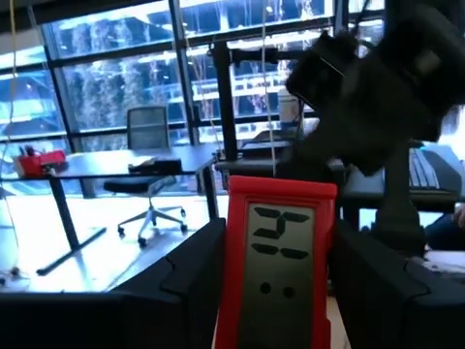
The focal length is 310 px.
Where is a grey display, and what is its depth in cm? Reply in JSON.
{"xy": [275, 324], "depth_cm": 9.2}
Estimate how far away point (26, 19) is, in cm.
332.5
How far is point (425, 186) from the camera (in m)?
0.832
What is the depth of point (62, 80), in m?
3.544
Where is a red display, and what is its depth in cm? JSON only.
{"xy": [252, 189], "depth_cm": 9.9}
